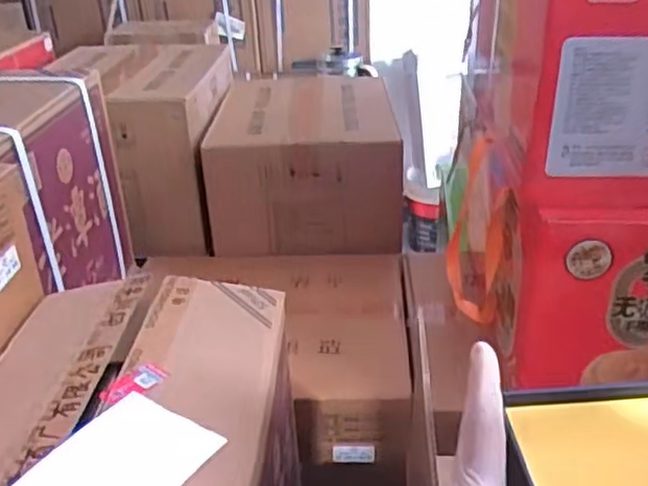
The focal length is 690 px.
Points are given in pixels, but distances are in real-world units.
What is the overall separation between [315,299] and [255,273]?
0.455ft

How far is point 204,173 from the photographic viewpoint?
110.3 cm

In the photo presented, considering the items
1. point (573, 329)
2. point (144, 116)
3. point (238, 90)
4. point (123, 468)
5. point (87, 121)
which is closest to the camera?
point (123, 468)

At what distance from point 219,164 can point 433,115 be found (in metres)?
1.412

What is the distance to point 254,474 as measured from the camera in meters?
0.461

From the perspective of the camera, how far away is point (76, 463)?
0.443 metres

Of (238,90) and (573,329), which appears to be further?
(238,90)

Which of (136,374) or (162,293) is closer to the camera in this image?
(136,374)

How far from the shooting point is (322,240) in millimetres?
1137

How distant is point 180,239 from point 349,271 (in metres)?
0.300

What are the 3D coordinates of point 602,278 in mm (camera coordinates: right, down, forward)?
(274, 35, 669)

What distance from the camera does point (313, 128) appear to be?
1154 mm

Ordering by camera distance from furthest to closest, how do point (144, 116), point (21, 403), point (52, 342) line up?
point (144, 116) → point (52, 342) → point (21, 403)

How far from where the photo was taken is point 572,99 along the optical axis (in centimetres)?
60.5

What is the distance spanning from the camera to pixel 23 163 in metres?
0.744

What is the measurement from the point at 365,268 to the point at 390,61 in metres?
1.502

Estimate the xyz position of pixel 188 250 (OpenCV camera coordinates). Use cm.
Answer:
(-23.1, 1.3, 117.6)

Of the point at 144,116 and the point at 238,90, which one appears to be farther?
the point at 238,90

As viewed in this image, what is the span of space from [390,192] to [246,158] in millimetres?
238

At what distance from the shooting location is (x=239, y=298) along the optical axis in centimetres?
63.8

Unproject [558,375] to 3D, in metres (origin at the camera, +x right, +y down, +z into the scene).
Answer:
(0.246, 0.140, 0.714)

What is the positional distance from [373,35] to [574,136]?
187.4 centimetres

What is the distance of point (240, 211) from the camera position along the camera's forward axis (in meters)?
1.117
